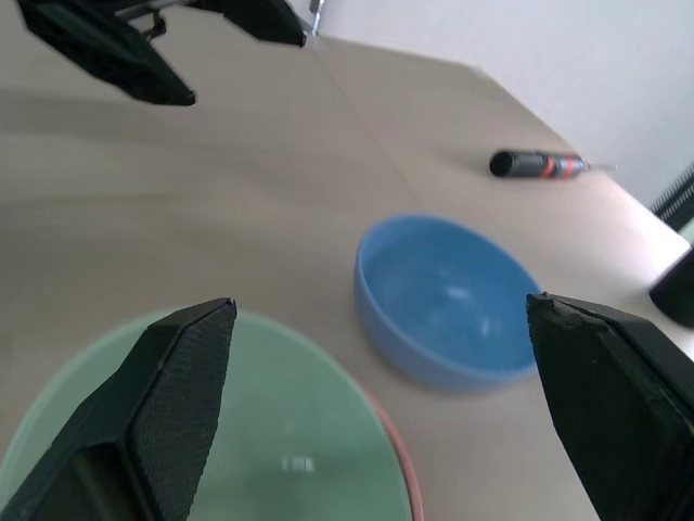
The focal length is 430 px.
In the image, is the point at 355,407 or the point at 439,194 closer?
the point at 355,407

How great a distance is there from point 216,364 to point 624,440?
0.241 feet

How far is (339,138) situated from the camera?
0.465 m

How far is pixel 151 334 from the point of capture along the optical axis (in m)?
0.076

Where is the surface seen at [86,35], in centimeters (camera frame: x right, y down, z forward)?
(-10.3, -9.2, 17.1)

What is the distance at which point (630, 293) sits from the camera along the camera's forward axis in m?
0.417

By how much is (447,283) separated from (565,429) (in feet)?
0.790

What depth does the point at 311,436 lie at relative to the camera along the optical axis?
0.681 feet

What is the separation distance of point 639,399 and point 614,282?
42.7 centimetres

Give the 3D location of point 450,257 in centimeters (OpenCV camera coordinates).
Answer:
(8.1, -0.3, 32.0)

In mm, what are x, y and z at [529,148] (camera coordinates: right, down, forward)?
(273, -165, 617)

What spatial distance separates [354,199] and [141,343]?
1.076 feet

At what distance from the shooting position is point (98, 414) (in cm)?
6.0

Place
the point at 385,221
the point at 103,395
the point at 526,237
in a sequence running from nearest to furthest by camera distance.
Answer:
the point at 103,395 < the point at 385,221 < the point at 526,237

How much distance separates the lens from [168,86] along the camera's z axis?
18.1cm

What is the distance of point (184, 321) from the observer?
0.262 feet

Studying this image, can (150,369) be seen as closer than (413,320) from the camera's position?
Yes

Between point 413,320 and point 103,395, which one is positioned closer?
point 103,395

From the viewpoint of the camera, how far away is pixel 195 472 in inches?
2.96

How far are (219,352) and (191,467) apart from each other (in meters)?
0.024

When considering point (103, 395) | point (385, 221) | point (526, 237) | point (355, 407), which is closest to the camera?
point (103, 395)

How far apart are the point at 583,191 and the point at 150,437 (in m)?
0.624

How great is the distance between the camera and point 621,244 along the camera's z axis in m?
0.485
